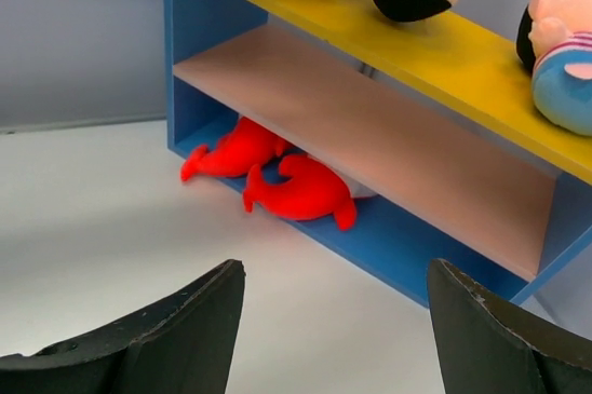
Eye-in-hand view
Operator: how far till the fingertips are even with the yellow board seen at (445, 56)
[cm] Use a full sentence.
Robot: Ignoring sideways offset, the yellow board seen at (445, 56) is ahead of the fingertips along the tool axis by 31.0 cm.
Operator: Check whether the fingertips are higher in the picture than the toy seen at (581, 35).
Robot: No.
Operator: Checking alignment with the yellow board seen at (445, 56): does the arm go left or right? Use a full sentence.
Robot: With respect to the fingers, the yellow board seen at (445, 56) is located on the right.
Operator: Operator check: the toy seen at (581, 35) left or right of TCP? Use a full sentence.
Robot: From the hand's current position, the toy seen at (581, 35) is to the right.
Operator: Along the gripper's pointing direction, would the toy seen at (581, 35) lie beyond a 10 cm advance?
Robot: Yes.
